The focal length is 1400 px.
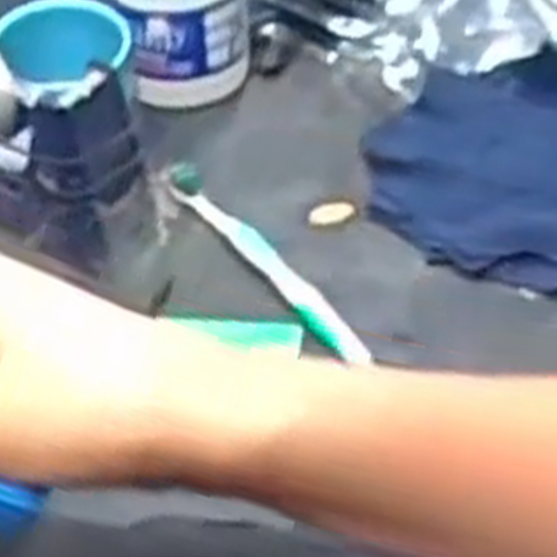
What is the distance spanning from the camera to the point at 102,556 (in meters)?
0.469

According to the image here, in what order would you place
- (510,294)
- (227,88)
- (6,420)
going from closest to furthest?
(6,420) → (510,294) → (227,88)

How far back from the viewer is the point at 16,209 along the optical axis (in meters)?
0.640

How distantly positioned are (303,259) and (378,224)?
5.0 centimetres

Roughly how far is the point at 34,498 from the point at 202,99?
47.2 centimetres

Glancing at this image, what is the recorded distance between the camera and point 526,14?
0.827 meters

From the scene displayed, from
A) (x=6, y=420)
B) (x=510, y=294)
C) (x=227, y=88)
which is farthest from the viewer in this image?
(x=227, y=88)

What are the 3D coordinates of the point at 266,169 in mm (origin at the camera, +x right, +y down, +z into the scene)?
(-6, -57, 740)

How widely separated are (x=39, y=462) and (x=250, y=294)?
0.317 m

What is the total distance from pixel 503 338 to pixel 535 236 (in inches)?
2.36

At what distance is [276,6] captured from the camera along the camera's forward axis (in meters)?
0.847

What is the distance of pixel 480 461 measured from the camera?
0.373 meters

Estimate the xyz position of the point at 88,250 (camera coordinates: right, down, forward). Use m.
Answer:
(-0.086, -0.013, 0.638)

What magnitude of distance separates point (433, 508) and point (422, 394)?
0.029m

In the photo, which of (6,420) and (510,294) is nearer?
(6,420)

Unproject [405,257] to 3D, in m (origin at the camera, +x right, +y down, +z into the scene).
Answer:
(0.061, -0.011, 0.692)

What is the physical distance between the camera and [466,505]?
1.240 ft

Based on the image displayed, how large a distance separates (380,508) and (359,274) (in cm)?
30.9

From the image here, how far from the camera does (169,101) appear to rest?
79.4cm

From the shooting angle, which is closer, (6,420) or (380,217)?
(6,420)

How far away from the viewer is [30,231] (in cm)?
64.1

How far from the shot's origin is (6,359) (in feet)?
1.180
